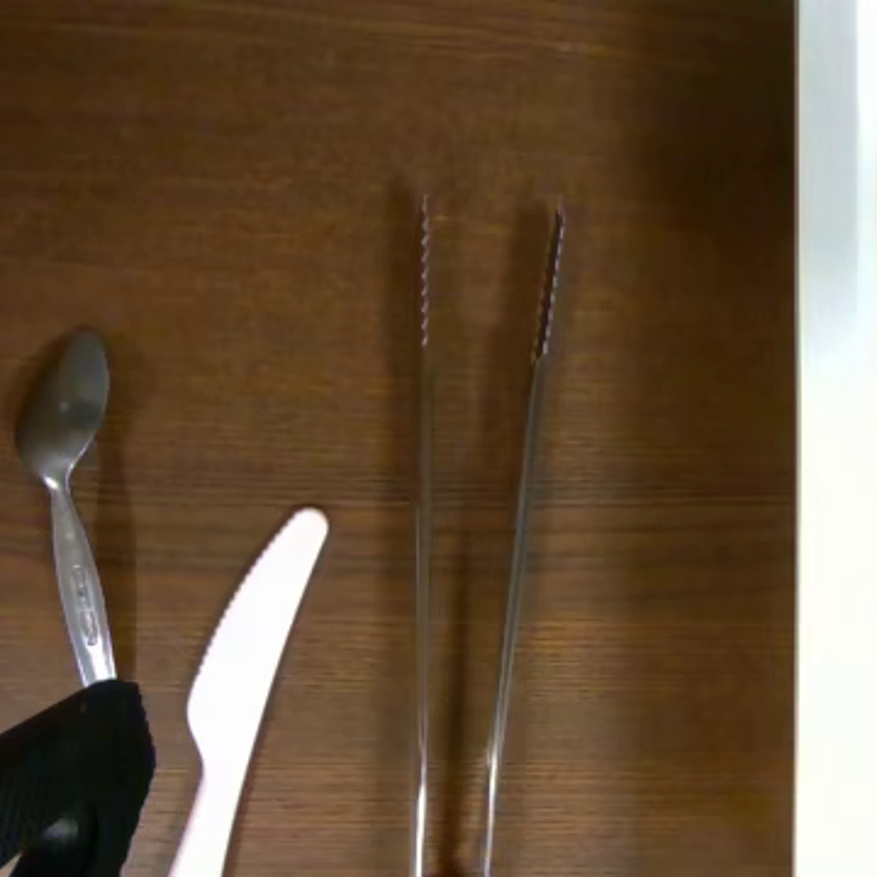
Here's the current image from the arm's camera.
Which of the metal spoon located at (64,415) or the white knife located at (237,673) could be slid left, as the camera sees it, without getting any closer to the other?
=> the metal spoon
Looking from the bottom of the picture upward, is the white knife located at (237,673) seen later than the metal spoon located at (64,415)?
=> no
Is it wrong to say the white knife located at (237,673) isn't to the left of the thin shiny metal utensil located at (556,247)?
=> yes
Would nudging the thin shiny metal utensil located at (556,247) rightward in the camera's view give it more room from the metal spoon located at (64,415)?
=> yes
